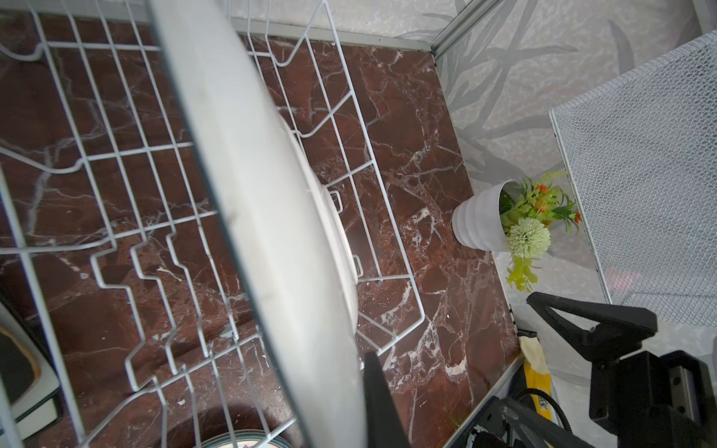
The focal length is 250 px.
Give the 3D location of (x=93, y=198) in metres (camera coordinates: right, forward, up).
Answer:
(-0.279, 0.265, 0.024)

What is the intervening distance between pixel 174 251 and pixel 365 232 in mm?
267

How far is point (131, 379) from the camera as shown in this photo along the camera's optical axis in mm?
259

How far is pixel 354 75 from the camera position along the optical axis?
47.0 centimetres

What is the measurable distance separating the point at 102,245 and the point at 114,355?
0.11 metres

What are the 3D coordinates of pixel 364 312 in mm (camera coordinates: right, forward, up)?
(12, 409, -136)

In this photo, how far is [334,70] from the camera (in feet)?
1.48

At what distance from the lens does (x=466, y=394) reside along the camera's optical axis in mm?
497

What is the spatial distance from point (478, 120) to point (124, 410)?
0.78 m

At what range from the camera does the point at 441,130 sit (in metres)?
0.58

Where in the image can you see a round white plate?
(251, 193)

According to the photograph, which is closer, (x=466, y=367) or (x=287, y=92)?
(x=287, y=92)

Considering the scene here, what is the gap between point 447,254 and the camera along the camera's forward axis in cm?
52.8

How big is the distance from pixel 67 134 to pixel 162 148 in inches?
3.16

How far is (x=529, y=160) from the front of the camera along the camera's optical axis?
563mm

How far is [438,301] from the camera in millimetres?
495

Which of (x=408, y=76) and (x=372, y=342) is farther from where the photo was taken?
(x=408, y=76)

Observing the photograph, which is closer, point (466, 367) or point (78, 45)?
point (78, 45)
